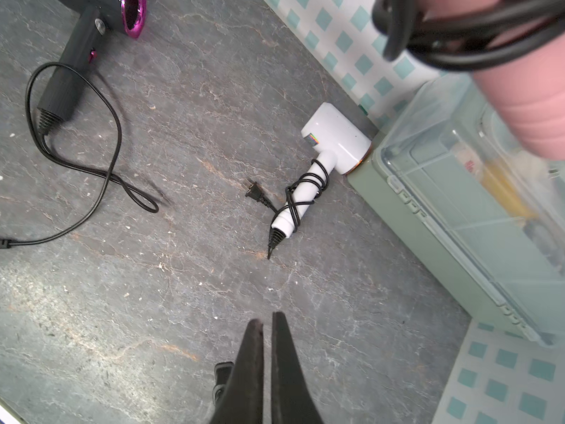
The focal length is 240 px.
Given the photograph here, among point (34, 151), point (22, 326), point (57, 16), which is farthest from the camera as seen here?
point (57, 16)

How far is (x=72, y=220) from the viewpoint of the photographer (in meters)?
0.308

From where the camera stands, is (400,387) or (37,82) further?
(400,387)

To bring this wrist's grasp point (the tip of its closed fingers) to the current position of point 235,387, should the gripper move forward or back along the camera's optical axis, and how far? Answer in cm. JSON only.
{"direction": "back", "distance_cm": 3.1}

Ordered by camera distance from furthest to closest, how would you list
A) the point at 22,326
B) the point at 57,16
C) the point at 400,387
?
the point at 400,387
the point at 57,16
the point at 22,326

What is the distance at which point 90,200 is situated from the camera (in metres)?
0.320

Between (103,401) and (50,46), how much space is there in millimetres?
488

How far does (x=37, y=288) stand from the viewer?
0.928 feet

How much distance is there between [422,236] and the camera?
432 millimetres

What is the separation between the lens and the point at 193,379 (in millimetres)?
333

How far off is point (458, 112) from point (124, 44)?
20.03 inches

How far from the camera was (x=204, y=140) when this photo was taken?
39.5 cm

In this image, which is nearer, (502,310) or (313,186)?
(313,186)

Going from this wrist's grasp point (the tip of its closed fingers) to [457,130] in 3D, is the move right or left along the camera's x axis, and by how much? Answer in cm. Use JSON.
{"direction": "right", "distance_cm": 21.5}

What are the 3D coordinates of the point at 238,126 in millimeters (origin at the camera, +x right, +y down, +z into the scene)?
(-81, -145, 422)

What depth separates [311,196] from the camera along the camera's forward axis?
398mm

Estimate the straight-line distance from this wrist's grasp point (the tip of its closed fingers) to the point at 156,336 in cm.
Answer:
30.8

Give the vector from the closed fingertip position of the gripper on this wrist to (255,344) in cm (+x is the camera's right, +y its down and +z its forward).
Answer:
(-0.2, -0.7, -1.6)

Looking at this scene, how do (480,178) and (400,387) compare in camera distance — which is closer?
(480,178)

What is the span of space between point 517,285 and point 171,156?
0.565 meters

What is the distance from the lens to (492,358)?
51.5 centimetres

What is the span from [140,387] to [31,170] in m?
0.316

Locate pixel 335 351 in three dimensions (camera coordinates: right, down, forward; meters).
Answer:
(0.088, 0.221, 0.419)

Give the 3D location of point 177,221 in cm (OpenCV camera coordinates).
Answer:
(-16.6, 1.3, 35.9)

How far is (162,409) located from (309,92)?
1.821 ft

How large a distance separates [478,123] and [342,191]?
22.0cm

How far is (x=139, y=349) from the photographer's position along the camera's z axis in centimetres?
31.5
